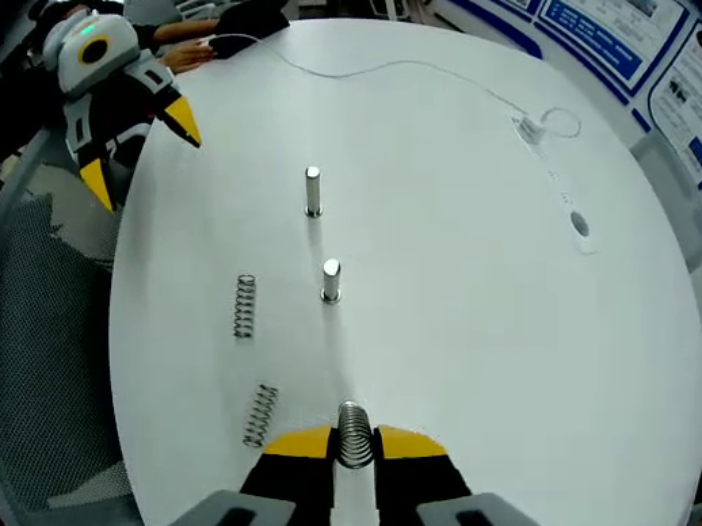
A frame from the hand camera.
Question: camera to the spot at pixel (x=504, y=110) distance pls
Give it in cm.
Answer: Estimated at 40.5 centimetres.

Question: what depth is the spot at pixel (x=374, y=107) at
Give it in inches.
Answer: 14.0 inches or so.

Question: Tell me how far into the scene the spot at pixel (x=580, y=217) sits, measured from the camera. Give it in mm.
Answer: Depth: 320 millimetres.

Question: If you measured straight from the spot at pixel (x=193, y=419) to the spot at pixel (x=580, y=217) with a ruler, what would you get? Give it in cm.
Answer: 52.9 centimetres

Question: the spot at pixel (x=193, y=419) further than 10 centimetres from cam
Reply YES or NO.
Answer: YES

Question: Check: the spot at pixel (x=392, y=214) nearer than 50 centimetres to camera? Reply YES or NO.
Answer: YES

